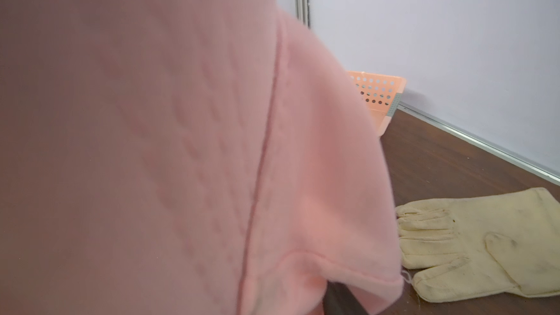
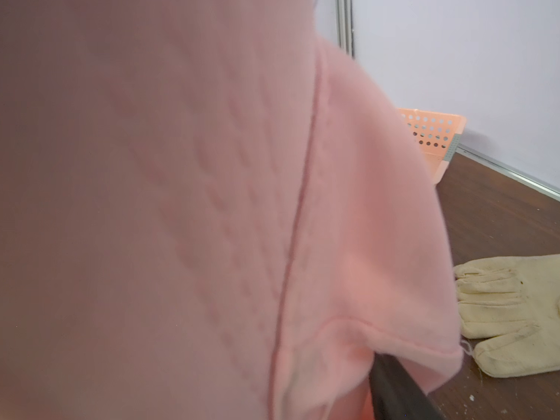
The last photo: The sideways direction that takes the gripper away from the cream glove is left.
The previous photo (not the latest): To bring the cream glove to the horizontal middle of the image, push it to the left.
